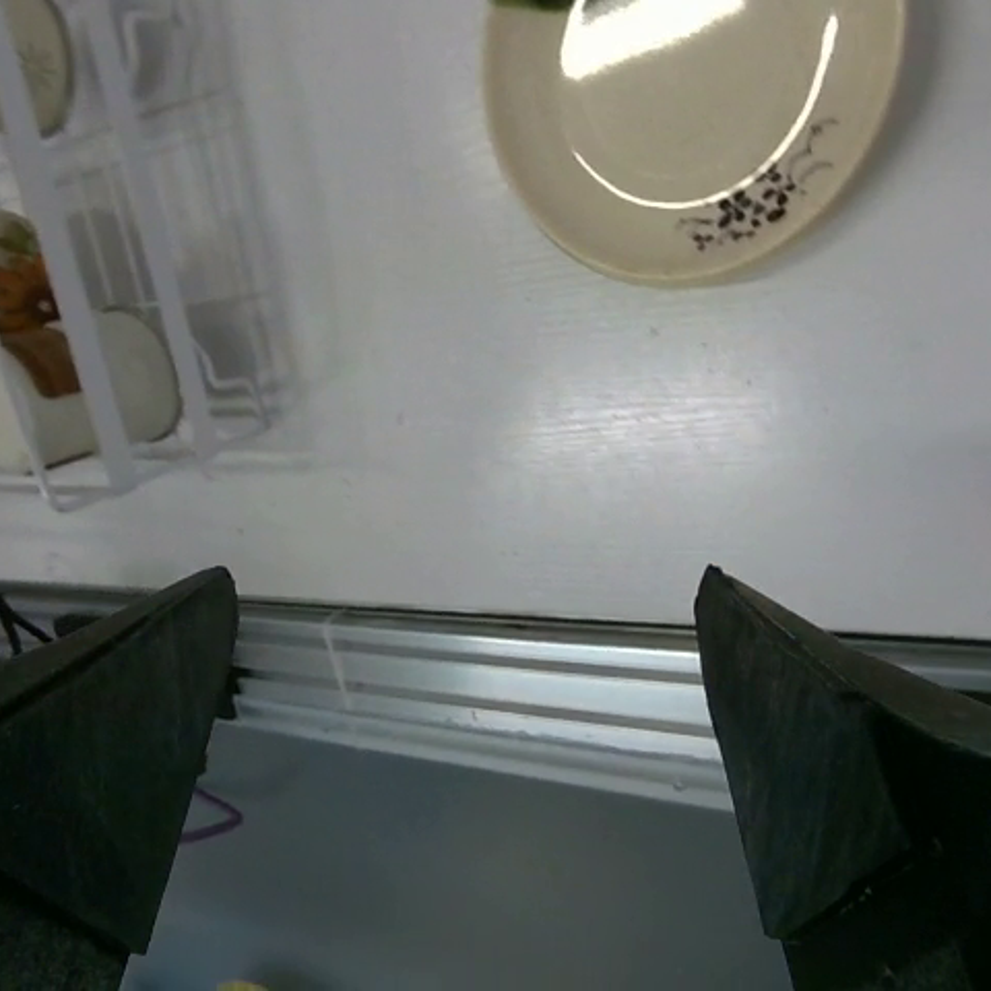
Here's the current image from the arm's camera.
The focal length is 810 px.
the dish at [692, 126] L-R distance from jaws: right 0.080 metres
gripper approach offset of the dish at [692, 126]: 0.221 metres
